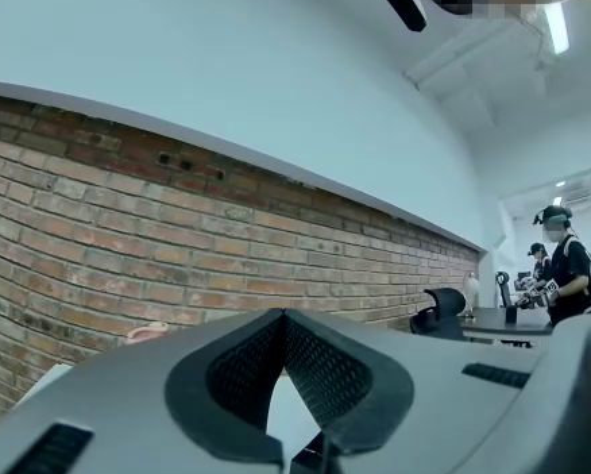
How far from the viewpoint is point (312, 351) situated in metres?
0.089

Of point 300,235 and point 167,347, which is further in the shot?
point 300,235

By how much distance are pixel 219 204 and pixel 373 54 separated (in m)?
1.664

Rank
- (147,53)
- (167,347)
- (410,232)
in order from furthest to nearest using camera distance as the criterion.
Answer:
1. (410,232)
2. (147,53)
3. (167,347)

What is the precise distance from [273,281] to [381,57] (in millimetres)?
1906

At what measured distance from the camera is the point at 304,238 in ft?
2.699

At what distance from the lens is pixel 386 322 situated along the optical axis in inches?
41.23

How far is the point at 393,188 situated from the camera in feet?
3.201

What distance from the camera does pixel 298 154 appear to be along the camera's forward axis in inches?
26.84

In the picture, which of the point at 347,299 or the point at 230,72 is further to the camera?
the point at 347,299

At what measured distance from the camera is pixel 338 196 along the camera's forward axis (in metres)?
0.946

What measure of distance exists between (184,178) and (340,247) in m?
0.699

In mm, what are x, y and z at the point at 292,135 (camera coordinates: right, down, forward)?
(-11, -365, 675)

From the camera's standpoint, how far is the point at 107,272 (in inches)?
18.43

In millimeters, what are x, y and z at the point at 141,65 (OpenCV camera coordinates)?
(-492, -523, 406)

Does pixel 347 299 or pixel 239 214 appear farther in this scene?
pixel 347 299

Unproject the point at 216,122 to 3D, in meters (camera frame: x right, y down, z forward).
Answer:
(-0.243, -0.347, 0.535)

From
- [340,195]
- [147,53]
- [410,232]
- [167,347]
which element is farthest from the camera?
[410,232]

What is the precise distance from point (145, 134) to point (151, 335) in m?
0.615

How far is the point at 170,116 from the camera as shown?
0.463m

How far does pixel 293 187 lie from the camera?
82.0 centimetres

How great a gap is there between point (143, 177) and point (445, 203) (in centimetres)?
186.7

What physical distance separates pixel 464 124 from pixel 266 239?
134.63 inches
